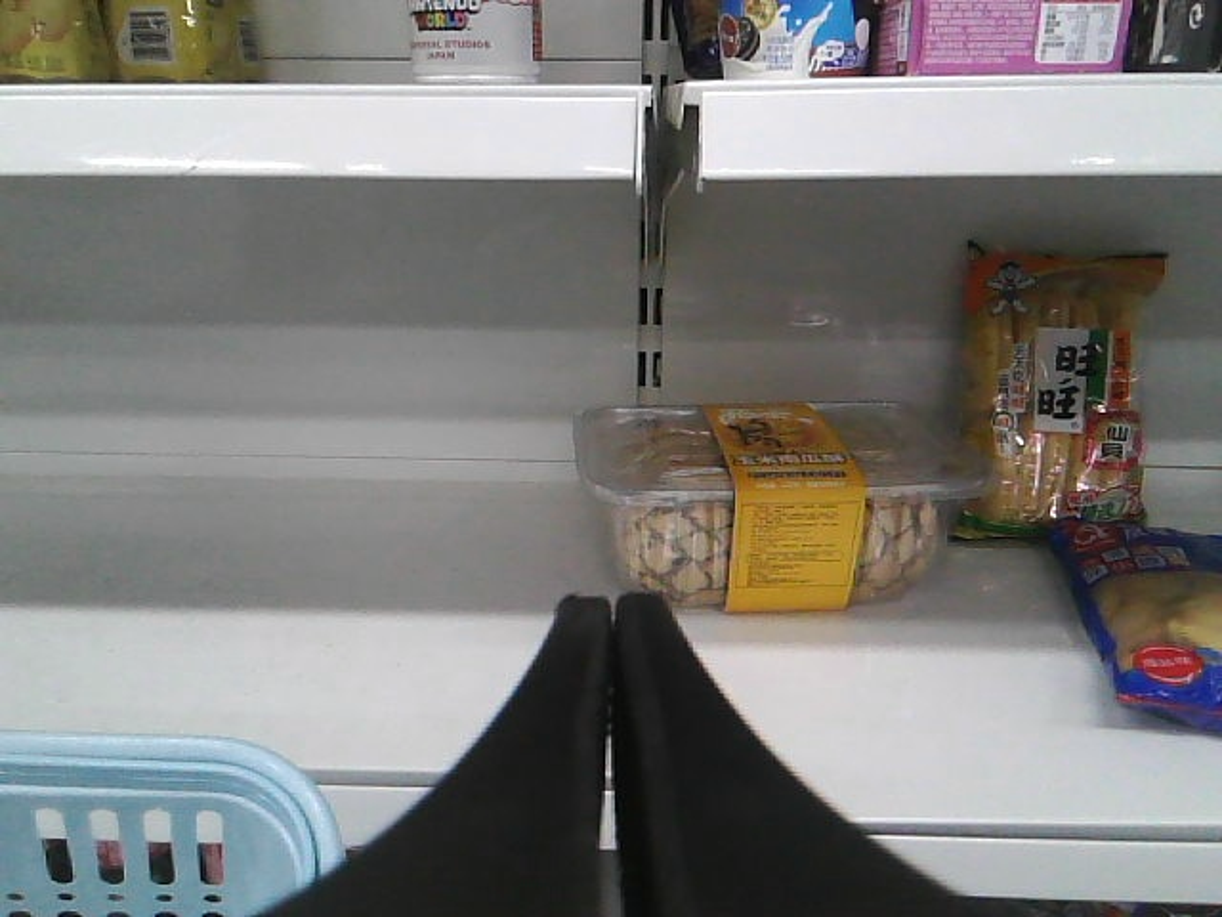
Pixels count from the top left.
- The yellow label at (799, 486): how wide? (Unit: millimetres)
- about 70 mm
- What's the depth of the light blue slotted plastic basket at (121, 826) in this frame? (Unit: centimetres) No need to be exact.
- about 31 cm
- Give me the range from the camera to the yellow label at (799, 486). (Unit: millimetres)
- about 515 mm
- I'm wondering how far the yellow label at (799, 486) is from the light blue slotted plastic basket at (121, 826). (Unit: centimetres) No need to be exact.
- about 35 cm
